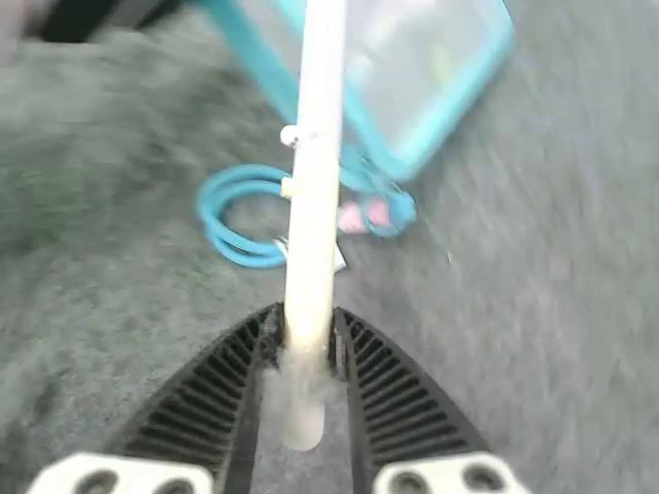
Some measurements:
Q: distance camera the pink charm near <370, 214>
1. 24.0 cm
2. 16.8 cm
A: 1.
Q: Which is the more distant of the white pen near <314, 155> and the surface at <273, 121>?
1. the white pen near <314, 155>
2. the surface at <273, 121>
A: 2.
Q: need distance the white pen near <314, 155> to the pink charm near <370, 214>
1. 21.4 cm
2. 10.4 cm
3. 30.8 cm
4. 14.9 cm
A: 2.
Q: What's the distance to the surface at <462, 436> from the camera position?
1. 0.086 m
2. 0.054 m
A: 1.
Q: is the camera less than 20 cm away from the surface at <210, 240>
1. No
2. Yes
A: 1.
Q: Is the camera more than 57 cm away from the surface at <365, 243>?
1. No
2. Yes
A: 1.
